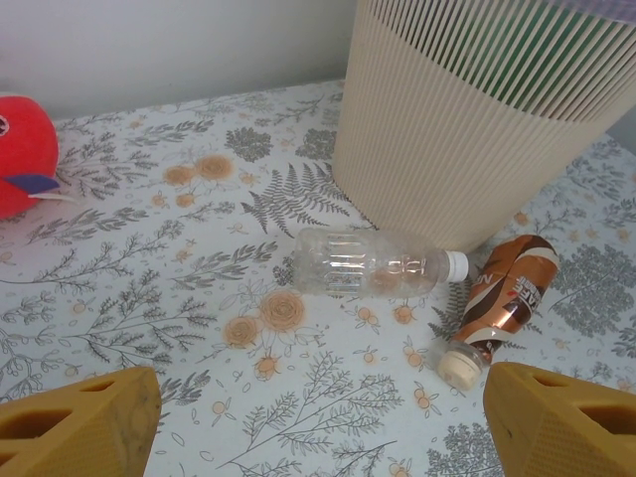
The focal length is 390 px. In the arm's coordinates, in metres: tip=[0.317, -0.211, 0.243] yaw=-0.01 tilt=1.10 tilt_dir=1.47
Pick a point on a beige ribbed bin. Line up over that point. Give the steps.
Beige ribbed bin: at (473, 98)
Where the gripper would land: below the image
Gap right in the image: about 0.116 m
Gap up in the image: about 0.209 m
Image right, in the arm's axes = (cos(yaw), sin(yaw)) = (cos(-0.01), sin(-0.01)) = (1.000, -0.010)
Image up, in the arm's axes = (-sin(yaw), cos(yaw)) = (0.010, 1.000)
Move = gap right * image right + gap up * image up = 0.116 * (1.000, -0.010) + 0.209 * (0.010, 1.000) = (0.118, 0.208) m
New position = tip + move = (0.317, -0.211) + (0.118, 0.208) = (0.435, -0.003) m
Distance to move = sqrt(0.118^2 + 0.208^2) = 0.239 m
Lined up to begin with (within 0.02 m)? 0.239 >= 0.02, so no
